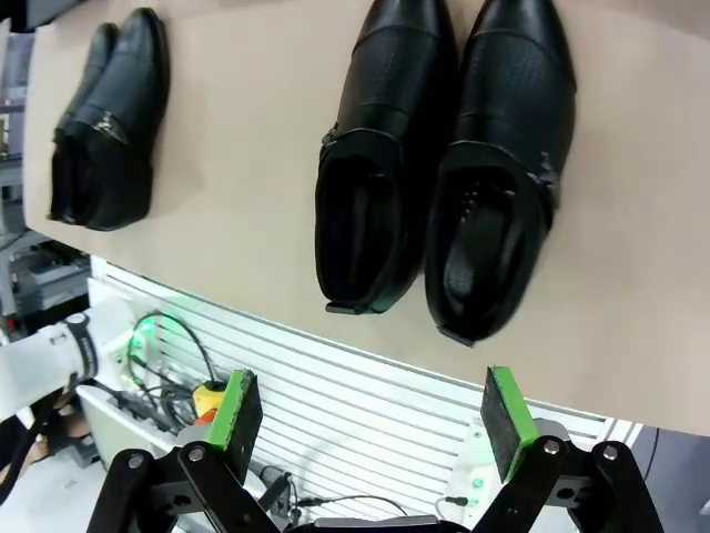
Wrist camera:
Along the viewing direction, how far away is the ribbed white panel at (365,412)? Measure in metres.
The depth of the ribbed white panel at (365,412) is 0.568 m.
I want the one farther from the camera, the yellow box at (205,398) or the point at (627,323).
Of the yellow box at (205,398) and the point at (627,323), the one sitting further away is the yellow box at (205,398).
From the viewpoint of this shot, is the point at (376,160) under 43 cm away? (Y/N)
Y
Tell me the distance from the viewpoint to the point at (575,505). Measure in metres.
From where the picture was taken, the point at (575,505) is about 0.086 m away.
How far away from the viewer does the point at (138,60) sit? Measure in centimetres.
The z-distance from the camera to the point at (138,60) is 36.3 cm.
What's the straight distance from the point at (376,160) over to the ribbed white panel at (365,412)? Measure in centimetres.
Going straight from the point at (376,160) to the ribbed white panel at (365,412) covers 43.2 cm.
